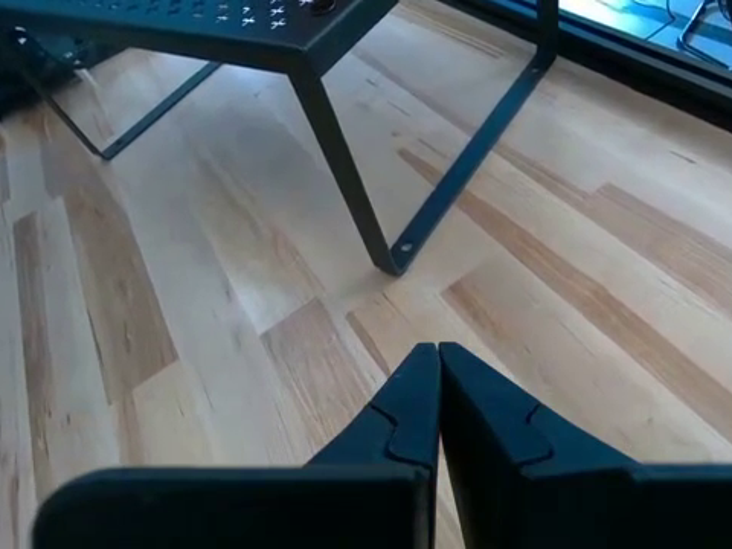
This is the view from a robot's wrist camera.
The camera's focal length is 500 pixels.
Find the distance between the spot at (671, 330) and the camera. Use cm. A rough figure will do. 21 cm, roughly.
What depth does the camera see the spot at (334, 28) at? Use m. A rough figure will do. Approximately 0.17 m.
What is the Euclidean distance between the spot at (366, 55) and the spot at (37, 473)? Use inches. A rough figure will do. Roughly 14 in in a straight line.
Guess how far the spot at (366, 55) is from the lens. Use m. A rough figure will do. About 0.42 m.
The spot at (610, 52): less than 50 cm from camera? yep
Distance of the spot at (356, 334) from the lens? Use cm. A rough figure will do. The camera is 26 cm from the spot at (356, 334).
